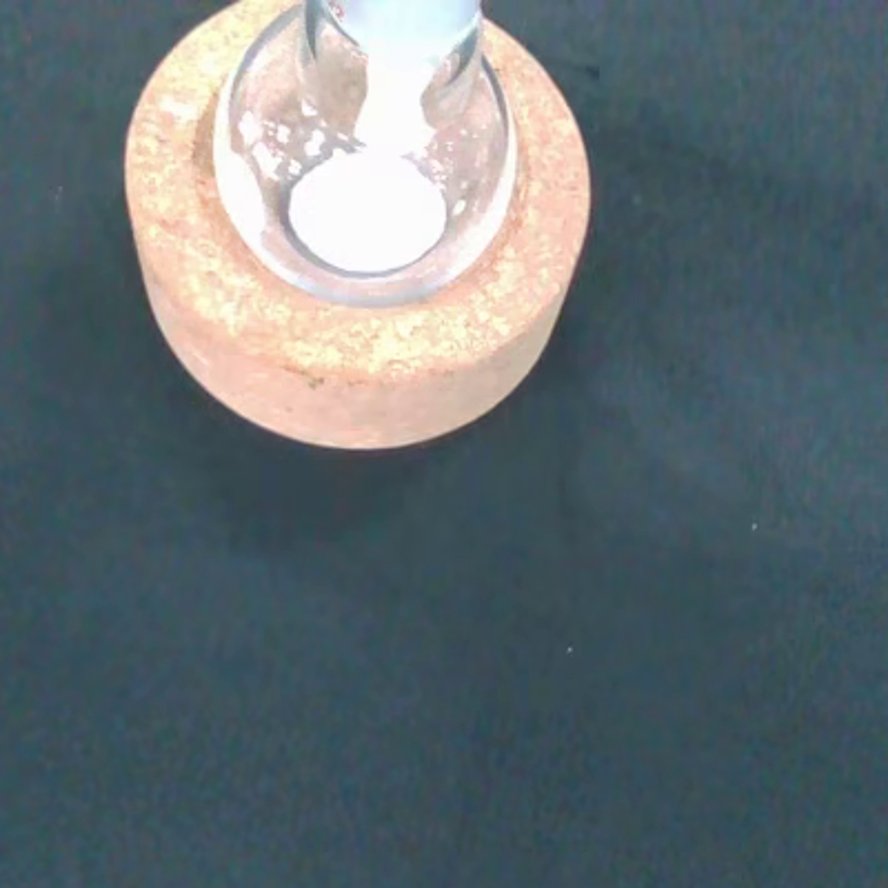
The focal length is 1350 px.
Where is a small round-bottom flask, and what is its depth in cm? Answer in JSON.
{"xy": [365, 138], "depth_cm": 20.8}
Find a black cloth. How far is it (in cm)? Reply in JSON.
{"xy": [695, 711], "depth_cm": 23.4}
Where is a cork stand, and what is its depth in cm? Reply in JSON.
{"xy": [331, 376], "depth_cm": 21.5}
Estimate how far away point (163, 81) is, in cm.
22.7
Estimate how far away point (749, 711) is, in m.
0.235
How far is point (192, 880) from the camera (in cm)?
21.5
